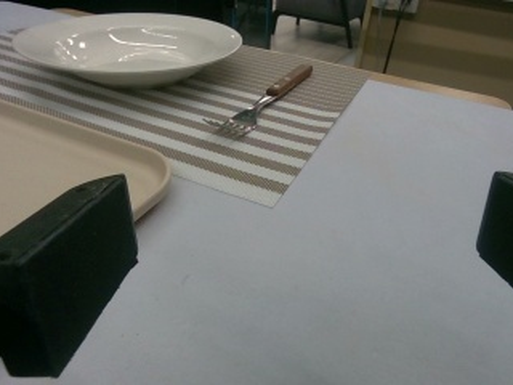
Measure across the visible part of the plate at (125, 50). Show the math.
True size ≈ 18.6 cm
Edges: (16, 50), (234, 50)
Size in pixels = 234 − 16 = 218 px
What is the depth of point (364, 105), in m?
0.349
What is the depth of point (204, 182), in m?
0.226
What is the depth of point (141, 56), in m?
0.394
